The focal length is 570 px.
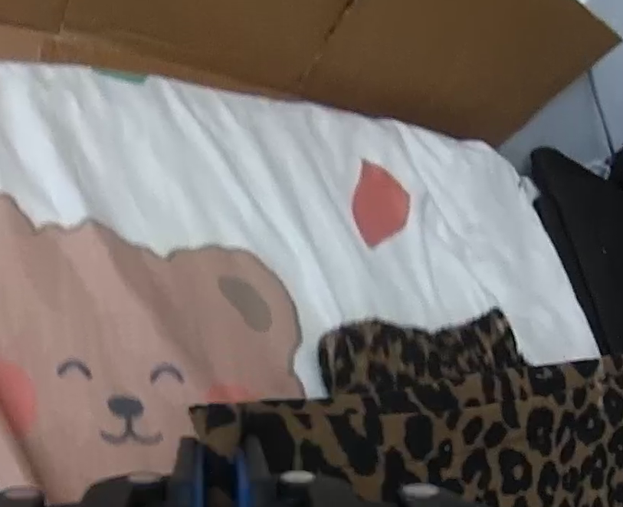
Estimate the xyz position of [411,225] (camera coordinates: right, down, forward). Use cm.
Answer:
(7.6, -2.1, 42.4)

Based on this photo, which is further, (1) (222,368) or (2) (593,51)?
(2) (593,51)

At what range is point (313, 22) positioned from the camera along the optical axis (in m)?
0.448

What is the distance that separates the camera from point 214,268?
0.304 m

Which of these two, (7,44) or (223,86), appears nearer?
(7,44)

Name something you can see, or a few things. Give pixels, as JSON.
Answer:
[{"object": "leopard-print garment", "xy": [509, 444]}]

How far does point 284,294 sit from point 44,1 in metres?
0.302

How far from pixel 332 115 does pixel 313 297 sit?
0.621ft

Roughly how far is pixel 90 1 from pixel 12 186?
8.23 inches

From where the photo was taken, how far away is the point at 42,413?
20.5cm

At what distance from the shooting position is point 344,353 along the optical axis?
0.272 meters

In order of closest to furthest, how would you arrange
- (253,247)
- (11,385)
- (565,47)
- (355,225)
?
(11,385) < (253,247) < (355,225) < (565,47)

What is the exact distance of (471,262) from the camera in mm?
442

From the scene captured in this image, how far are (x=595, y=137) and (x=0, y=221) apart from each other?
25.18 inches

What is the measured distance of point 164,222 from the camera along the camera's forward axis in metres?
0.305

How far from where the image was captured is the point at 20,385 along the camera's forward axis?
0.681 feet

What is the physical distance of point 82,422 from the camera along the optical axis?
0.212 metres

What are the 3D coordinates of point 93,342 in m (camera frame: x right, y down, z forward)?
(-0.097, 0.039, 0.238)
